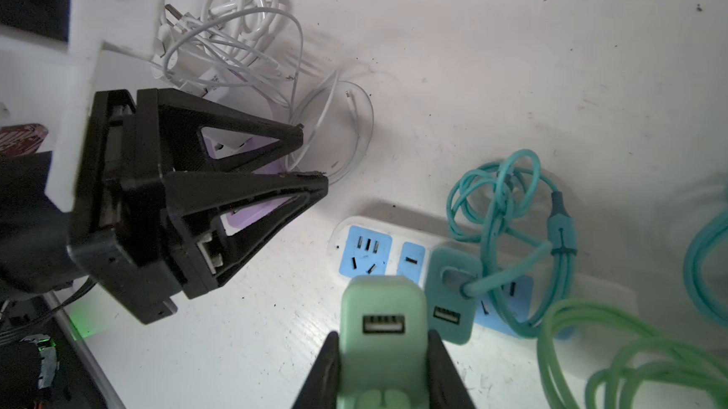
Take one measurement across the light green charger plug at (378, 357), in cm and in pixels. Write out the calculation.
Physical size ~ 2.4 cm
Endpoints: (340, 357), (426, 357)
Size in pixels = 426 - 340 = 86 px
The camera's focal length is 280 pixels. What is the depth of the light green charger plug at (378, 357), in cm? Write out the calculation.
Distance = focal length * physical size / size in pixels = 280 * 2.4 / 86 = 7.8 cm
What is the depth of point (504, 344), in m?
0.19
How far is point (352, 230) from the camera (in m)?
0.21
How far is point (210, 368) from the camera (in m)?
0.25
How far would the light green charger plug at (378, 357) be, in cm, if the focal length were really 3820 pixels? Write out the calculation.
Distance = focal length * physical size / size in pixels = 3820 * 2.4 / 86 = 106.6 cm
